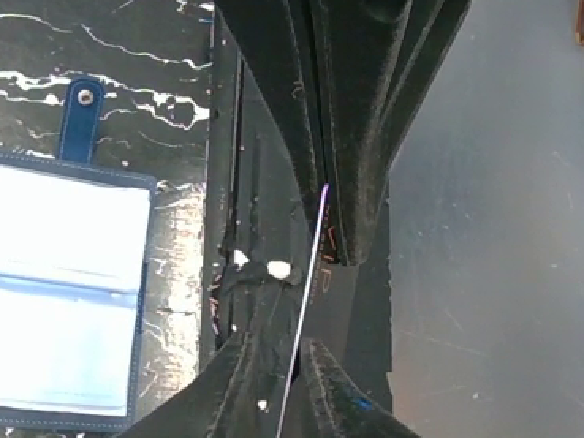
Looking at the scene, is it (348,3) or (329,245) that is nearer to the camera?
(348,3)

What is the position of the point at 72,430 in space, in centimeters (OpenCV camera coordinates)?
(-12.6, 12.1, 34.3)

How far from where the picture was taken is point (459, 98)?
0.531 meters

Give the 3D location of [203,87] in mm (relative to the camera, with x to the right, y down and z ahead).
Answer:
(-62, -90, 441)

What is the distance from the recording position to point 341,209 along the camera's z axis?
155 mm

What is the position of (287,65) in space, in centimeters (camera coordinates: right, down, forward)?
(-0.1, -3.1, 13.2)

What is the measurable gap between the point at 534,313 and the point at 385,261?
141mm

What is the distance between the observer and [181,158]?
0.418 meters

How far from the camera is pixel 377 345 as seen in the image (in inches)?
17.03

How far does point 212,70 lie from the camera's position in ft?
1.468

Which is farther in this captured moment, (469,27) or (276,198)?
(469,27)

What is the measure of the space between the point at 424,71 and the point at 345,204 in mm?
44

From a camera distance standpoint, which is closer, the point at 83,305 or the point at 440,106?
the point at 83,305

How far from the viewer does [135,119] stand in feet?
1.360

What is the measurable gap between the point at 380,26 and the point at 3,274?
0.303 m

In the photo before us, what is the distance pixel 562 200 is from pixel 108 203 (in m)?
0.385

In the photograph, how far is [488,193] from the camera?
0.514 m

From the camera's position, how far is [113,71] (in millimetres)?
418

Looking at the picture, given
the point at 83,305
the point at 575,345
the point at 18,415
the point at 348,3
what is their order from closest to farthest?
the point at 348,3 → the point at 18,415 → the point at 83,305 → the point at 575,345

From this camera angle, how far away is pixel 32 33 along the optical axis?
0.405 m

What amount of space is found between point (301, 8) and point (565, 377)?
0.461 metres

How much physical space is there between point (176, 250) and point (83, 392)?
10.5 cm

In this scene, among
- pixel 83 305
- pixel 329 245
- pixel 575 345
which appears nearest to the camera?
pixel 329 245
